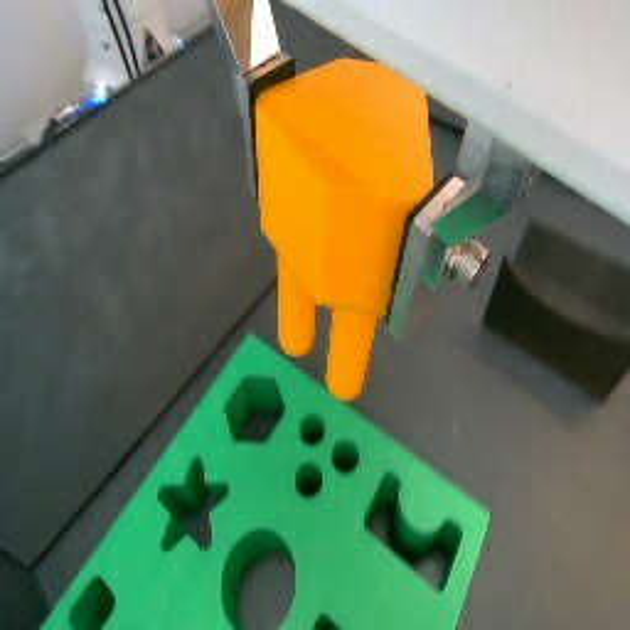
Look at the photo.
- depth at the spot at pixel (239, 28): 128 mm
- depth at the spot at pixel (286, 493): 292 mm
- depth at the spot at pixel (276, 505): 288 mm
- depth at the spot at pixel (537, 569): 296 mm
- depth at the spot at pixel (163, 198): 393 mm
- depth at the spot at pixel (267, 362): 349 mm
